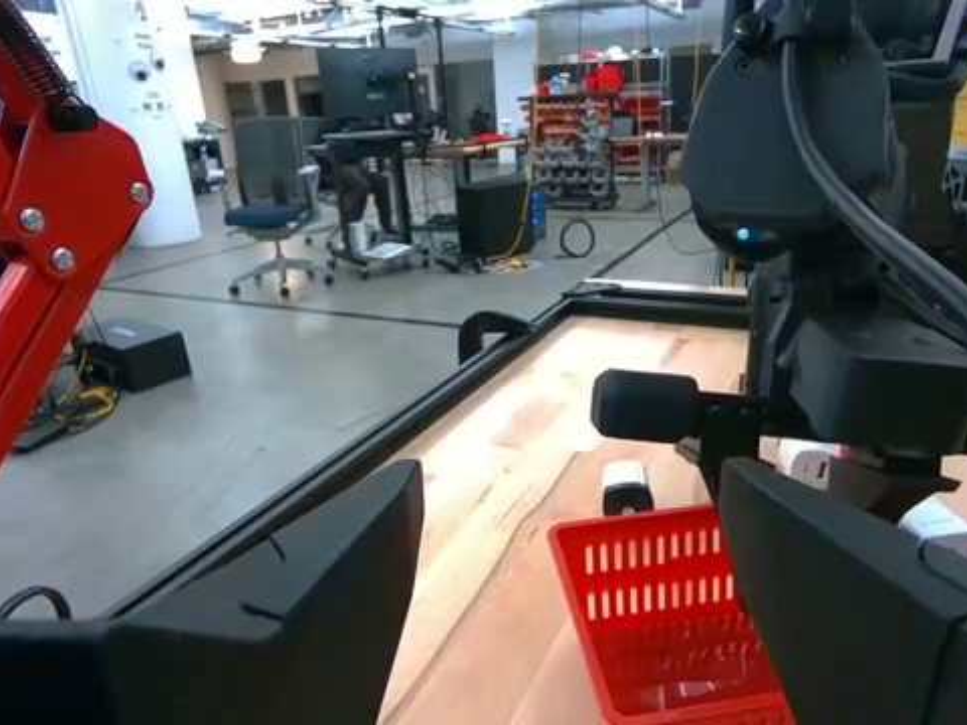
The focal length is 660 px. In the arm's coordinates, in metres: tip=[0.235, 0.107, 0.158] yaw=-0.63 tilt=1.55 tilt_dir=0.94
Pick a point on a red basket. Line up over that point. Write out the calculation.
Red basket: pixel (679, 667)
Where the gripper would land: below the picture
Gap right in the picture ≈ 0.051 m
Gap up in the picture ≈ 0.126 m
Picture right, in the arm's axes = (cos(yaw), sin(yaw)) = (cos(-0.63), sin(-0.63)) = (0.808, -0.589)
Picture up, in the arm's axes = (-sin(yaw), cos(yaw)) = (0.589, 0.808)
Move = gap right × picture right + gap up × picture up = 0.051 × (0.808, -0.589) + 0.126 × (0.589, 0.808) = (0.115, 0.072) m
New position = tip + move = (0.235, 0.107) + (0.115, 0.072) = (0.350, 0.179) m
Distance to move = √(0.115² + 0.072²) = 0.136 m
Lined up already (within 0.02 m)? 0.136 ≥ 0.02, so no
